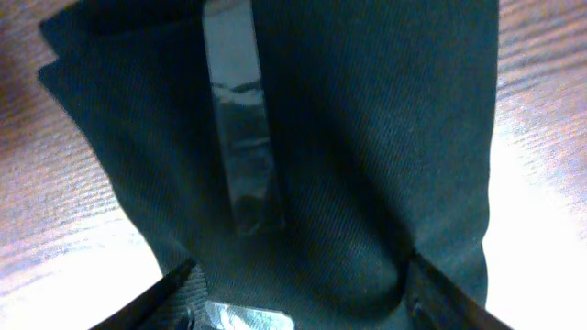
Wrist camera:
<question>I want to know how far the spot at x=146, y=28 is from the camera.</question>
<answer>The camera sees the spot at x=146, y=28 at a depth of 93 millimetres.</answer>
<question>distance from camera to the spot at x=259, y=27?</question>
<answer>The spot at x=259, y=27 has a depth from the camera of 82 millimetres.</answer>
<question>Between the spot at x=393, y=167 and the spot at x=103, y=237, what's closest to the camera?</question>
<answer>The nearer to the camera, of the spot at x=393, y=167 and the spot at x=103, y=237, is the spot at x=393, y=167.</answer>
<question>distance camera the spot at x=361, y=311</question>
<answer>The camera is separated from the spot at x=361, y=311 by 89 millimetres.</answer>
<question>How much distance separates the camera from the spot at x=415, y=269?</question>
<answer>The z-distance from the camera to the spot at x=415, y=269 is 83 millimetres.</answer>
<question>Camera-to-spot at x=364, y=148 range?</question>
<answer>From the lens, the spot at x=364, y=148 is about 85 millimetres away.</answer>
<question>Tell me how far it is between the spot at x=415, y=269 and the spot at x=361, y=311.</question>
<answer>As the crow flies, the spot at x=415, y=269 to the spot at x=361, y=311 is 21 millimetres.</answer>
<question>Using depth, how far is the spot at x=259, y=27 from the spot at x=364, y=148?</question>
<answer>The spot at x=259, y=27 and the spot at x=364, y=148 are 45 millimetres apart.</answer>
